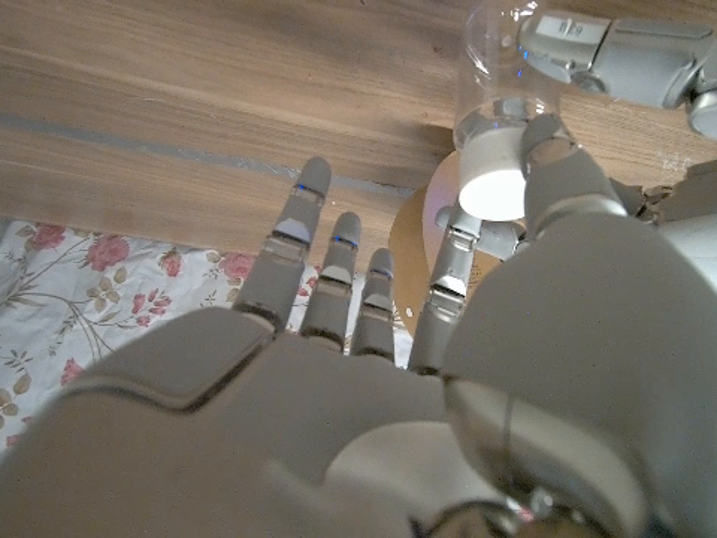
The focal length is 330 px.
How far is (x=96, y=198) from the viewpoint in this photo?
51.8 cm

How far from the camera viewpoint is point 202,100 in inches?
12.86

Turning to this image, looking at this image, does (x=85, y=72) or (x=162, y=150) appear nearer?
(x=85, y=72)

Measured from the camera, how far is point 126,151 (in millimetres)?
411

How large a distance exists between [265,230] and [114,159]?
181 millimetres

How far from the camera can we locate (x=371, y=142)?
33.3 cm

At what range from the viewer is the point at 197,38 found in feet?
0.897

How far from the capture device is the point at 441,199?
25.9 cm

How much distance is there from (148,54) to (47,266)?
47.0 cm

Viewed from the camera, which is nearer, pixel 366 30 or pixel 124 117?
pixel 366 30

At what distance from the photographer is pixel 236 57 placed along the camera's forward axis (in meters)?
0.281

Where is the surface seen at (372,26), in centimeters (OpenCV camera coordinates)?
(1.2, -15.5, 23.7)

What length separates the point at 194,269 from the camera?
627 mm

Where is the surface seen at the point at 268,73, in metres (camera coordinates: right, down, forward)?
(-0.070, -0.146, 0.289)

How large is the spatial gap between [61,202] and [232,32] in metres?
0.430

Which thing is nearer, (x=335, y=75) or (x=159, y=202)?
(x=335, y=75)

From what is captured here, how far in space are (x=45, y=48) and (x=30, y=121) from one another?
0.392 ft

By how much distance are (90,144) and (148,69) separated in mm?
154

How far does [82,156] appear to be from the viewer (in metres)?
0.432

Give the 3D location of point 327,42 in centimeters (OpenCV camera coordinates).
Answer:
(-2.0, -15.3, 25.5)

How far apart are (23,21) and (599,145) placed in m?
0.472

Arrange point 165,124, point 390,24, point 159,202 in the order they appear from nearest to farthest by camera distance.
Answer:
point 390,24
point 165,124
point 159,202

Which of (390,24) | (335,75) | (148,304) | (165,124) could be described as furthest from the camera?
(148,304)
